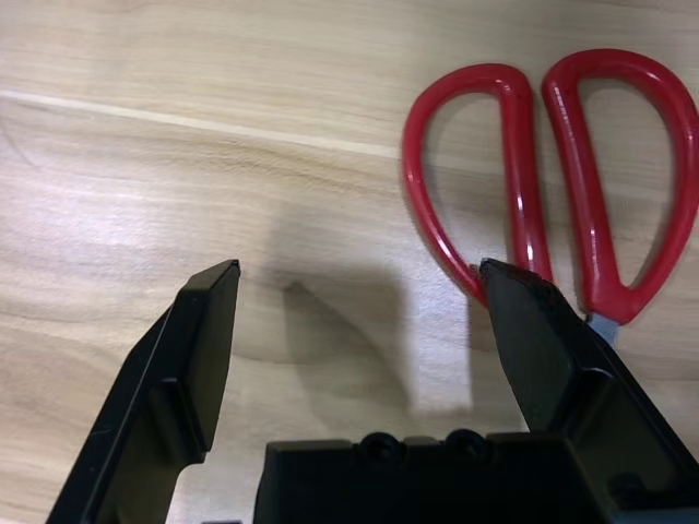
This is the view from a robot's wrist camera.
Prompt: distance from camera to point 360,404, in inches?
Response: 6in

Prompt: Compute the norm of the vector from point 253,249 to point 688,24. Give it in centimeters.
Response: 17cm

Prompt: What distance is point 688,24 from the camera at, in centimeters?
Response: 14cm

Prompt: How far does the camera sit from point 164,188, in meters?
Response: 0.15m

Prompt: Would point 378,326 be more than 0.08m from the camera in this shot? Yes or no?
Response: yes

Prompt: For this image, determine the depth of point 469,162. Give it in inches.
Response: 6in

